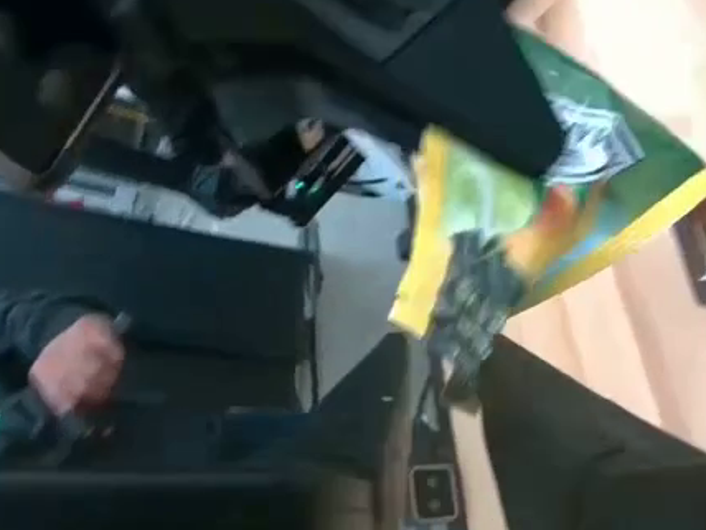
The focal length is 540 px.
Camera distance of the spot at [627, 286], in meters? 0.353 meters.
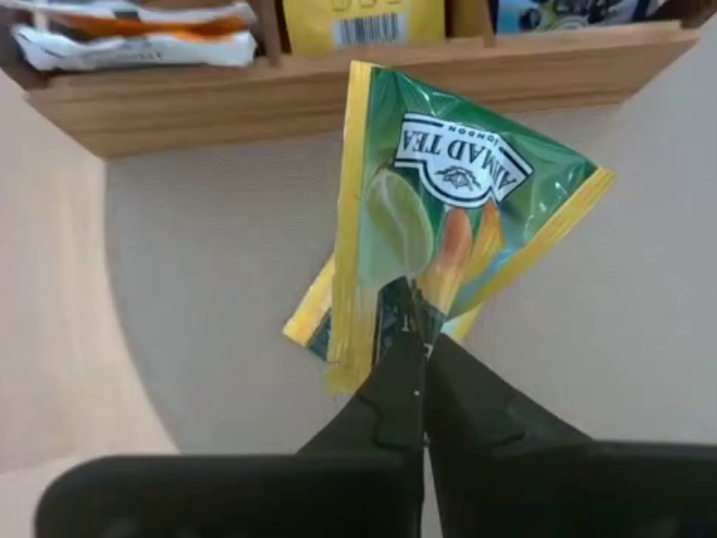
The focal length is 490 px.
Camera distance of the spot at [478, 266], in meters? 0.102 meters.
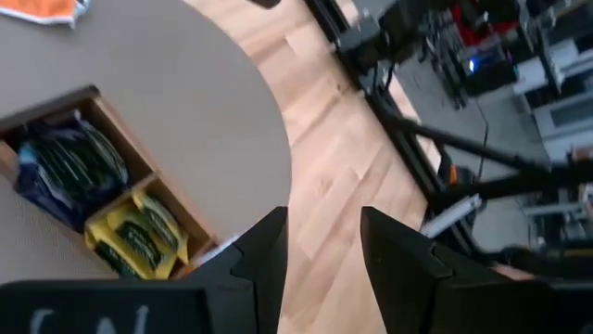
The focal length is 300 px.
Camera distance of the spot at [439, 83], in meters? 3.614 meters.
